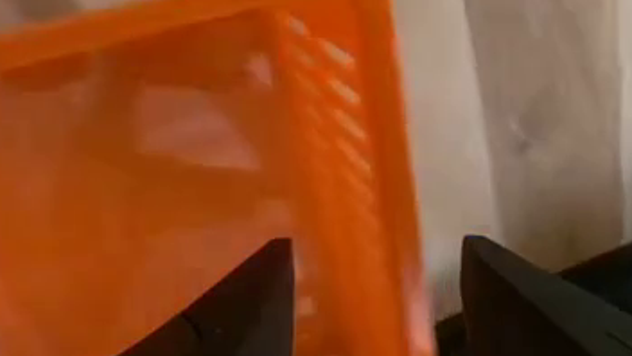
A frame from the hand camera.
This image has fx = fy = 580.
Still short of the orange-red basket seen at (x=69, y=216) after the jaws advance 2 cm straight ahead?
yes

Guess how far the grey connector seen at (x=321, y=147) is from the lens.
I'd need a view that shows the grey connector, and this one doesn't.

